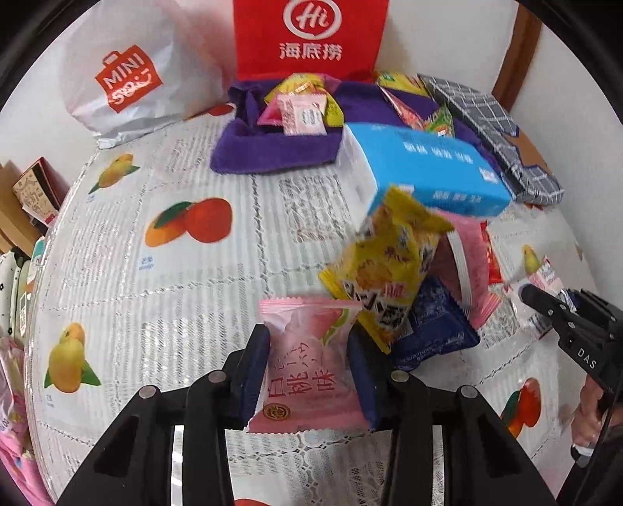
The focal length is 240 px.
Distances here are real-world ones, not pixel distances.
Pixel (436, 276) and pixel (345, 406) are 0.096 metres apart.
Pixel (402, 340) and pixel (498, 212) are 0.170 metres apart.
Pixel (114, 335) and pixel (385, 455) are 0.208 metres apart.
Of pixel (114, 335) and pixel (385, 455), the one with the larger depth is pixel (114, 335).
